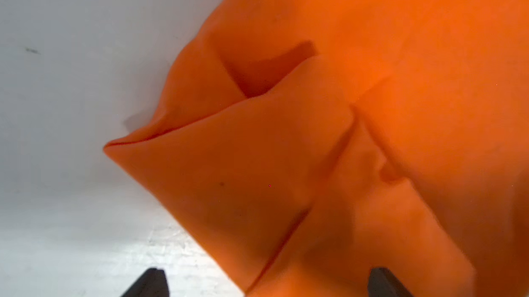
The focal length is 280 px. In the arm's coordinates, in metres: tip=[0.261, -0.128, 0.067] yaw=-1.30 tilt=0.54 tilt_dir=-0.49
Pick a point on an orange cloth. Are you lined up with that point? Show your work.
Orange cloth: pixel (416, 81)
Going straight down, the gripper lands at: (239, 230)
Gap right in the image ≈ 0.104 m
Gap up in the image ≈ 0.064 m
Image right, in the arm's axes = (cos(yaw), sin(yaw)) = (cos(-1.30), sin(-1.30)) = (0.267, -0.964)
Image up, in the arm's axes = (-sin(yaw), cos(yaw)) = (0.964, 0.267)
Move = gap right × image right + gap up × image up = 0.104 × (0.267, -0.964) + 0.064 × (0.964, 0.267) = (0.089, -0.083) m
New position = tip + move = (0.261, -0.128) + (0.089, -0.083) = (0.350, -0.211) m
Length of the move = √(0.089² + (-0.083)²) = 0.122 m
Lined up (within 0.02 m)? 0.122 ≥ 0.02, so no
